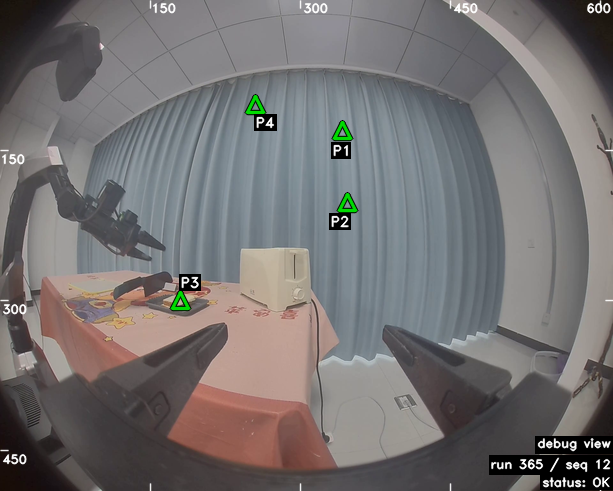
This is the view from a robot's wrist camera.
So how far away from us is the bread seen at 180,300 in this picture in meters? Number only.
0.4
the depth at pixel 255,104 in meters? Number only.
1.3
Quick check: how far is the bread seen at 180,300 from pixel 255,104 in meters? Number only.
1.8
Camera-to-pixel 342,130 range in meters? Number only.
1.2
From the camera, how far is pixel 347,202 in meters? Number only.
1.2
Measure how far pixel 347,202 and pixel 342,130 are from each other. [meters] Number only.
0.7
